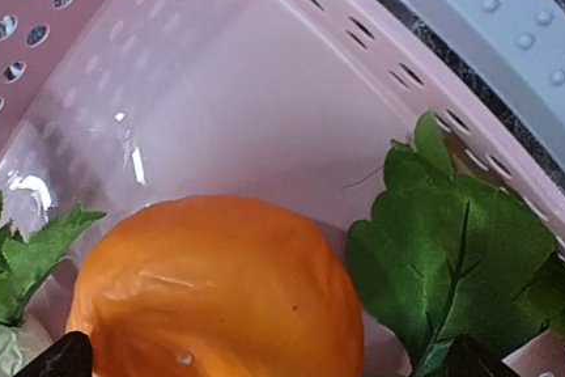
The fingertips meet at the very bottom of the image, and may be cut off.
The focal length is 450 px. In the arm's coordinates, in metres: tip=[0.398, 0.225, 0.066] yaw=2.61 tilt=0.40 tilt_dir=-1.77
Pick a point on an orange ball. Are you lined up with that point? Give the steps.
Orange ball: pixel (215, 306)
Where the gripper would land: (269, 364)
Error right in the image ≈ -0.011 m
Error up in the image ≈ 0.015 m
Image right, in the arm's axes = (cos(yaw), sin(yaw)) = (cos(2.61), sin(2.61)) = (-0.862, 0.507)
Image up, in the arm's axes = (-sin(yaw), cos(yaw)) = (-0.507, -0.862)
Move = error right * image right + error up * image up = -0.011 * (-0.862, 0.507) + 0.015 * (-0.507, -0.862) = (0.002, -0.019) m
Target = tip + move = (0.398, 0.225) + (0.002, -0.019) = (0.400, 0.206) m
Length of the move = sqrt(0.002^2 + (-0.019)^2) = 0.019 m
Lined up (within 0.02 m)? 0.019 < 0.02, so yes
